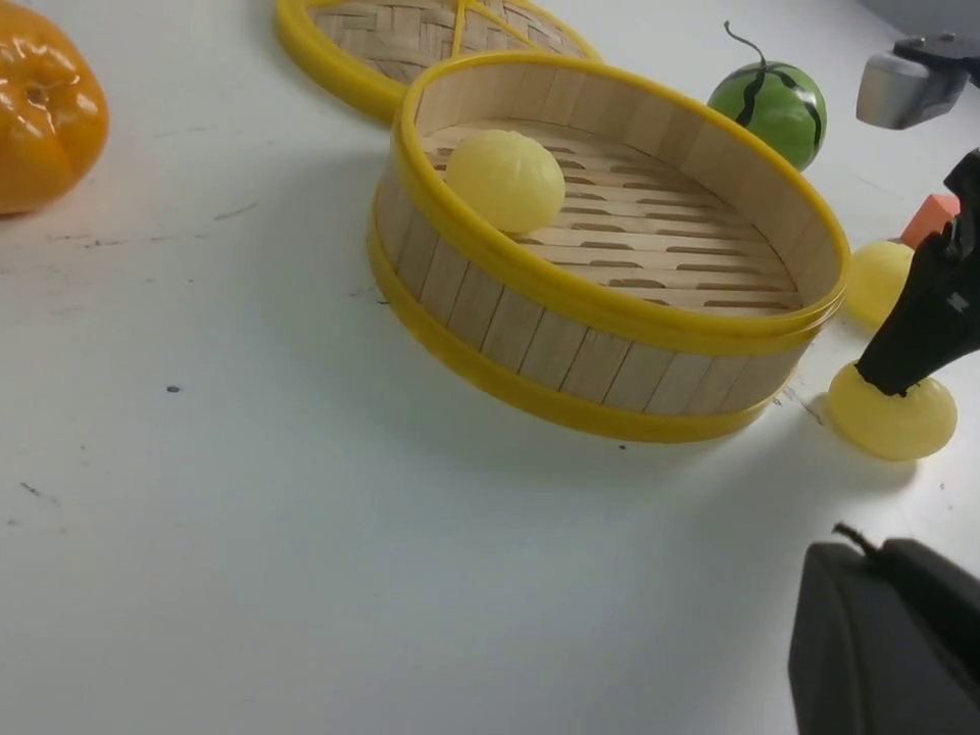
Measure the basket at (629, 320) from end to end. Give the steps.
Actual size ~ 19.4 cm
Opposite edges: (389, 161), (810, 341)
Size in the image = sqrt((810 - 389)**2 + (341 - 161)**2) = 458 px
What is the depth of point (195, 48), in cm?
51.6
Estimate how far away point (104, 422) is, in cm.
31.4
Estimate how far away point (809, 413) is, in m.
0.449
